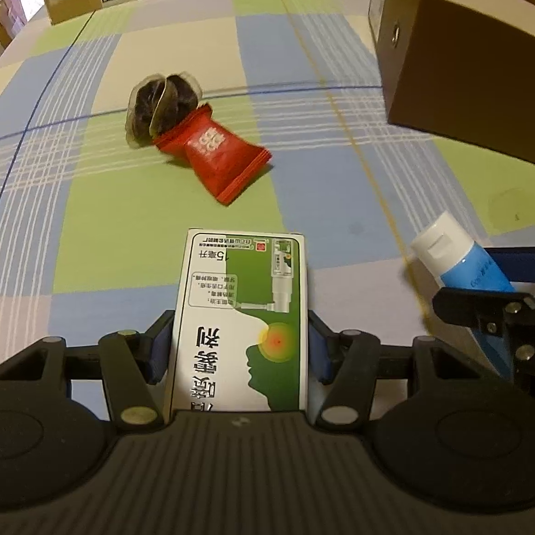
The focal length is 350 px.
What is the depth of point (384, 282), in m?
0.187
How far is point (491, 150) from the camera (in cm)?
24.5
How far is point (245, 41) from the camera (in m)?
0.338
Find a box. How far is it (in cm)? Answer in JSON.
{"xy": [240, 328], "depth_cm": 13.3}
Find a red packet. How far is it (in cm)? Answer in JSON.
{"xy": [225, 162], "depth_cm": 21.8}
